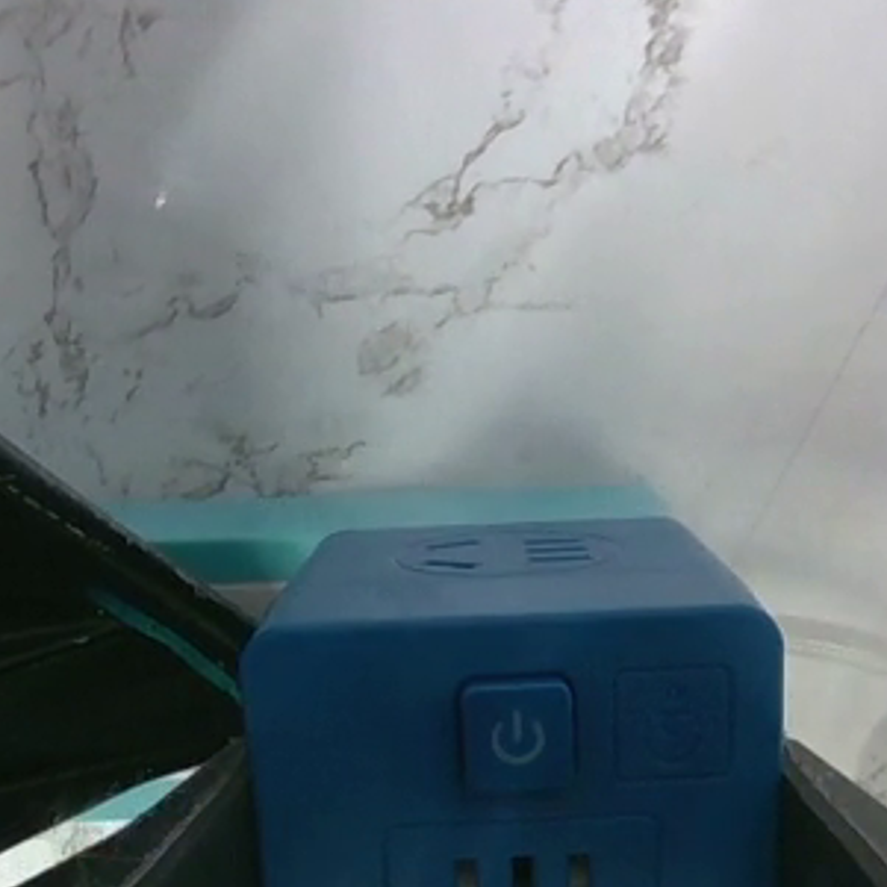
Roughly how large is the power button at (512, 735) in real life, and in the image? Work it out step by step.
Actual span ≈ 1.2 cm
Endpoints: (465, 739), (574, 732)
Span in pixels = √((574 − 465)² + (739 − 732)²) = 109 px
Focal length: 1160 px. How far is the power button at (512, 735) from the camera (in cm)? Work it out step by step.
Depth = focal length × actual span / span in pixels = 1160 × 1.2 / 109 = 12.8 cm
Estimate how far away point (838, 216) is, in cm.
22.1
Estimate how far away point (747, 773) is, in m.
0.13
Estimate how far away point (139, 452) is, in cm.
21.6
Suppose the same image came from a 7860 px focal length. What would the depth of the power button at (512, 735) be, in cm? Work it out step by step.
Depth = focal length × actual span / span in pixels = 7860 × 1.2 / 109 = 86.5 cm
